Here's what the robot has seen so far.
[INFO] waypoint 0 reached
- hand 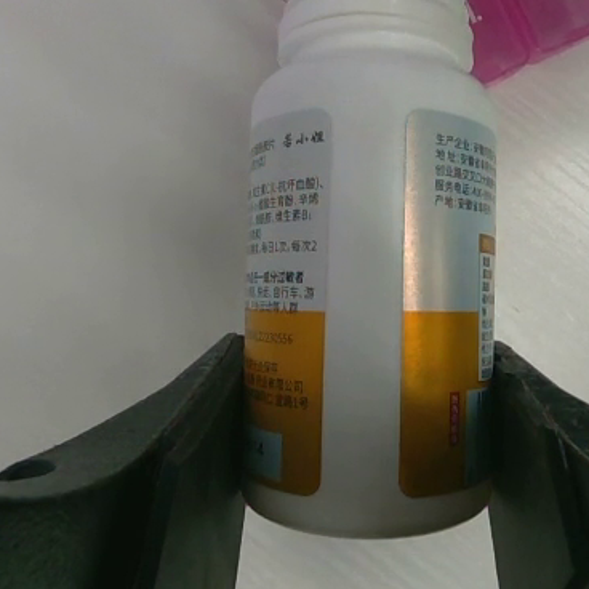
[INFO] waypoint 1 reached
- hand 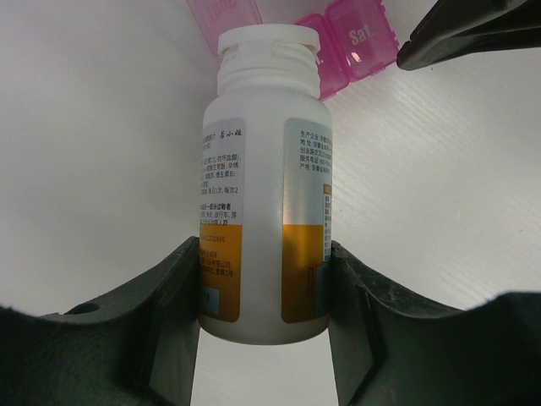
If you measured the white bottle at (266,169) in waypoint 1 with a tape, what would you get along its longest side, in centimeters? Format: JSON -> {"value_cm": 10.5}
